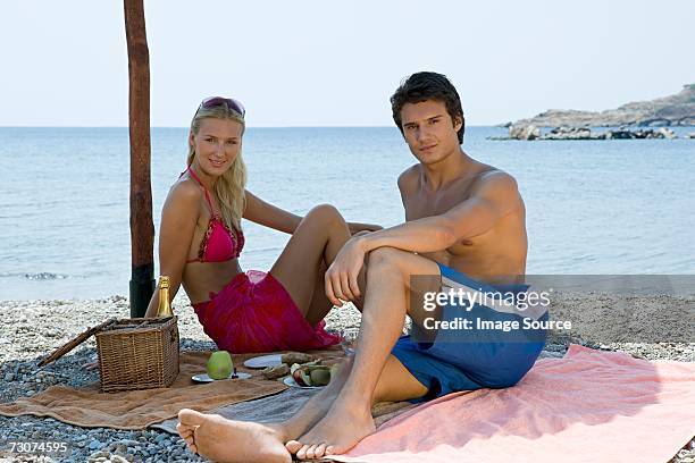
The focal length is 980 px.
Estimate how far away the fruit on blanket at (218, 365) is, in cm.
427.3
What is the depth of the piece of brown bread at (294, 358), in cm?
438.3
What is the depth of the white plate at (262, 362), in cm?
454.7
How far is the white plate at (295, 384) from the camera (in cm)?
412.9
